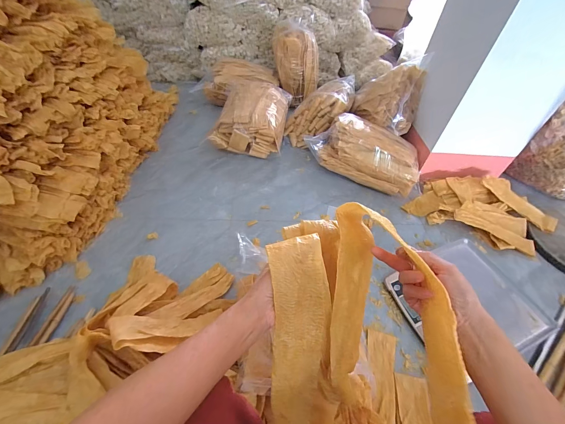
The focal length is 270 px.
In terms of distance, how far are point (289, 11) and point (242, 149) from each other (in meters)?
0.920

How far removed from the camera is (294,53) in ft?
4.643

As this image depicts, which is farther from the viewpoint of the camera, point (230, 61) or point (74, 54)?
point (230, 61)

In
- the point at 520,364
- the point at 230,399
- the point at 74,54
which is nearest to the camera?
the point at 520,364

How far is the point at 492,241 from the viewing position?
3.444ft

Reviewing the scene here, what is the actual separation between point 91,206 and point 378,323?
100.4cm

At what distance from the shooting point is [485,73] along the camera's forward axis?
1165 millimetres

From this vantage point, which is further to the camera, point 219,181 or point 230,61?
point 230,61

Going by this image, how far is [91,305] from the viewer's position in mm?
800

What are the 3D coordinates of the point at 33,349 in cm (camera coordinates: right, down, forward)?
(-58.0, 32.1, 64.0)

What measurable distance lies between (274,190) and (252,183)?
0.101m

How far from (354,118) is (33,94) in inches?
44.46

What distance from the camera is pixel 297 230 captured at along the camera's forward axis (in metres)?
0.442

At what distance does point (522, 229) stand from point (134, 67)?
1.744m

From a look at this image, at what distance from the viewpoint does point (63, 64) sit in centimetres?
95.8

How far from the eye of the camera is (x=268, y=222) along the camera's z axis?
1063 mm

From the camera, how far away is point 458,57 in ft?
3.358

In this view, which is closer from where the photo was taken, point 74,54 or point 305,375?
point 305,375

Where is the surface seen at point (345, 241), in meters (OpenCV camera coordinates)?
(0.089, 0.041, 0.389)

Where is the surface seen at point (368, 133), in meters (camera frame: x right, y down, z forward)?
(0.355, -0.325, 1.138)

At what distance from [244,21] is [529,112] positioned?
146.7cm

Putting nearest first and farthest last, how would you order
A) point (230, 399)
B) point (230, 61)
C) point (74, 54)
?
1. point (230, 399)
2. point (74, 54)
3. point (230, 61)

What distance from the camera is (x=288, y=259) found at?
0.370 metres
